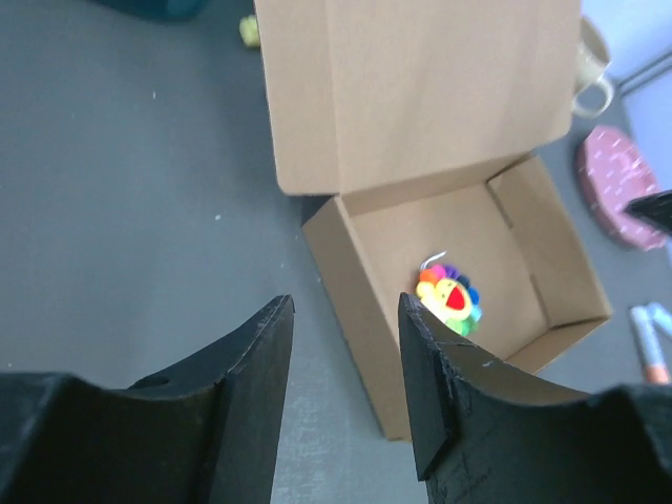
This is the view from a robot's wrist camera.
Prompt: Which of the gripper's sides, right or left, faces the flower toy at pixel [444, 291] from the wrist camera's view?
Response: right

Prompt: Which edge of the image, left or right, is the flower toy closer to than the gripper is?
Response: right

